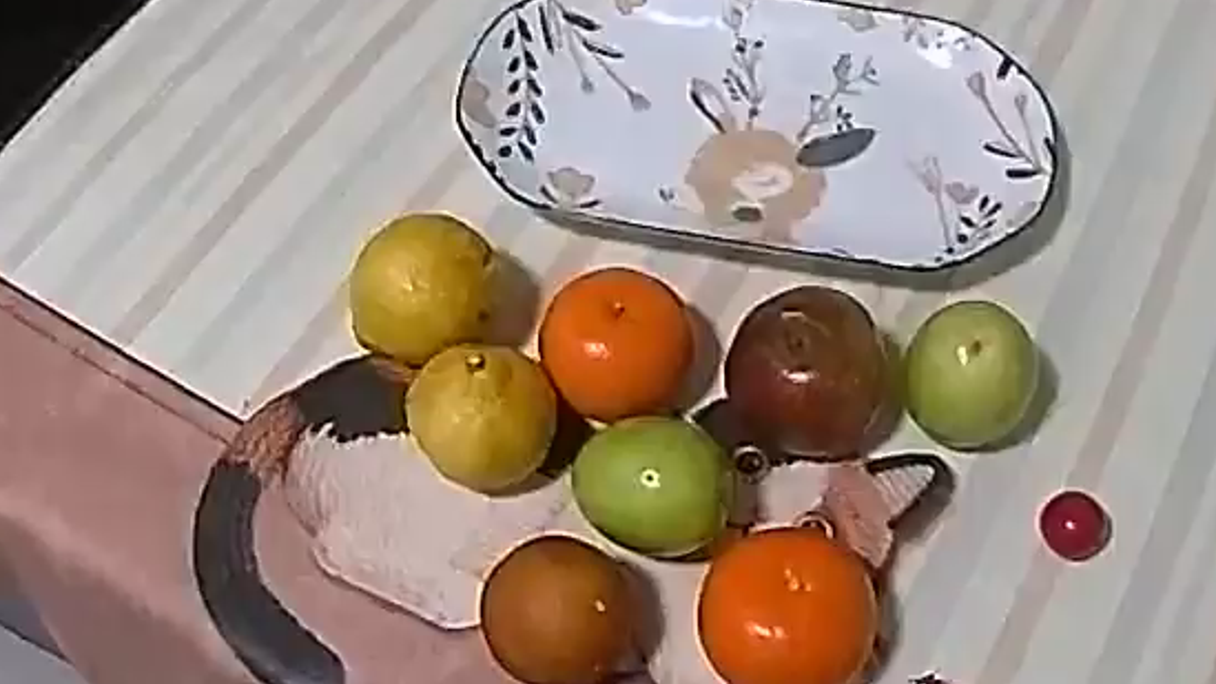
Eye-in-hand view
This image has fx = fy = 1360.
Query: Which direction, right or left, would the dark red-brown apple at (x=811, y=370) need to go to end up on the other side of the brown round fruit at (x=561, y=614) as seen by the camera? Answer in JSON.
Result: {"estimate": "left"}
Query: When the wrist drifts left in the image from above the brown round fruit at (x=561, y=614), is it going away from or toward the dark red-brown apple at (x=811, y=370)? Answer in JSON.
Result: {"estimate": "away from"}
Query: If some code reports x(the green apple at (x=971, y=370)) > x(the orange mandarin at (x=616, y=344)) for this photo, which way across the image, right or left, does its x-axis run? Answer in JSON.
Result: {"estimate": "right"}
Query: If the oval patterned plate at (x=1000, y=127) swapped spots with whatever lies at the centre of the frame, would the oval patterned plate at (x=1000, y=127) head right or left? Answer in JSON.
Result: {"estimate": "left"}
